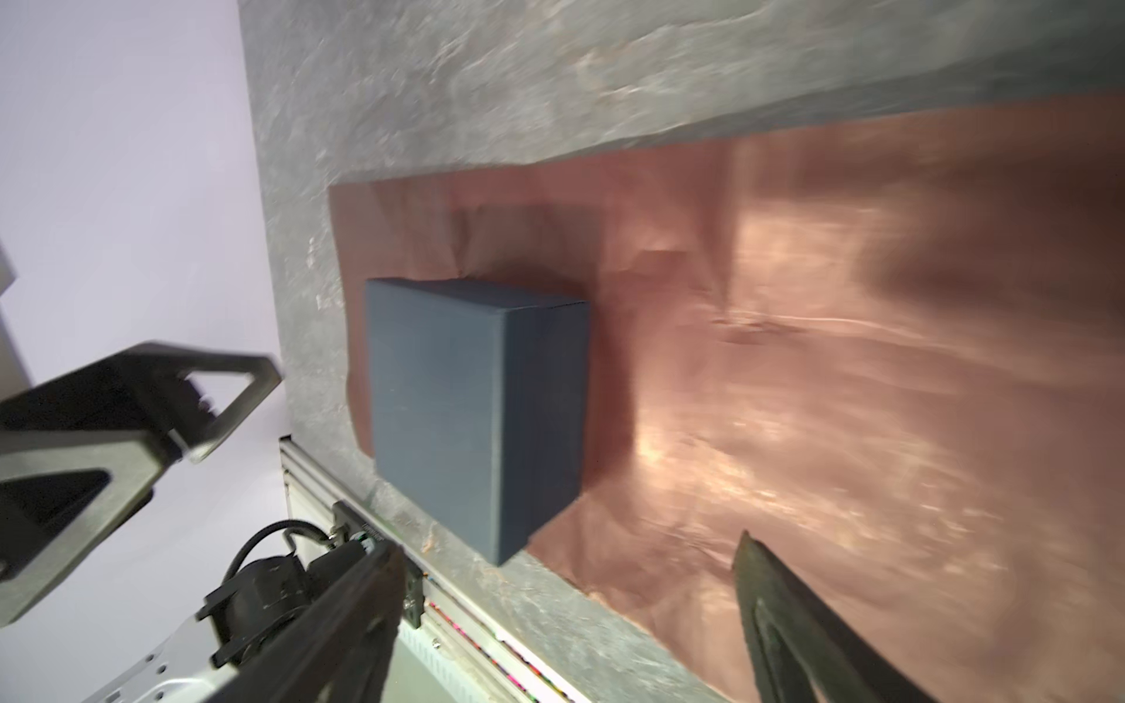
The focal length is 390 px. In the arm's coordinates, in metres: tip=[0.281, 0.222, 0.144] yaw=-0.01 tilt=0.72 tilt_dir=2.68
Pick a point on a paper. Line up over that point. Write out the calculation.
Paper: pixel (854, 396)
Where the gripper would land: (727, 406)
Gap right in the image ≈ 0.050 m
Gap up in the image ≈ 0.014 m
Image right, in the arm's axes = (cos(yaw), sin(yaw)) = (cos(-0.01), sin(-0.01)) = (1.000, -0.010)
Image up, in the arm's axes = (-sin(yaw), cos(yaw)) = (0.010, 1.000)
Move = gap right · image right + gap up · image up = 0.050 · (1.000, -0.010) + 0.014 · (0.010, 1.000) = (0.050, 0.013) m
New position = tip + move = (0.281, 0.222) + (0.050, 0.013) = (0.331, 0.235) m
Distance to move = √(0.050² + 0.013²) = 0.052 m
Lined up before moving (within 0.02 m)? 0.052 ≥ 0.02, so no
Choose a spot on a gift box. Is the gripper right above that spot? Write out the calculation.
Gift box: pixel (437, 414)
Where the gripper would land: (727, 406)
Gap right in the image ≈ -0.131 m
Gap up in the image ≈ -0.010 m
Image right, in the arm's axes = (cos(yaw), sin(yaw)) = (cos(-0.01), sin(-0.01)) = (1.000, -0.010)
Image up, in the arm's axes = (-sin(yaw), cos(yaw)) = (0.010, 1.000)
Move = gap right · image right + gap up · image up = -0.131 · (1.000, -0.010) + (-0.010) · (0.010, 1.000) = (-0.131, -0.009) m
New position = tip + move = (0.281, 0.222) + (-0.131, -0.009) = (0.150, 0.213) m
Distance to move = √((-0.131)² + (-0.009)²) = 0.131 m
Lined up (within 0.02 m)? 0.131 ≥ 0.02, so no
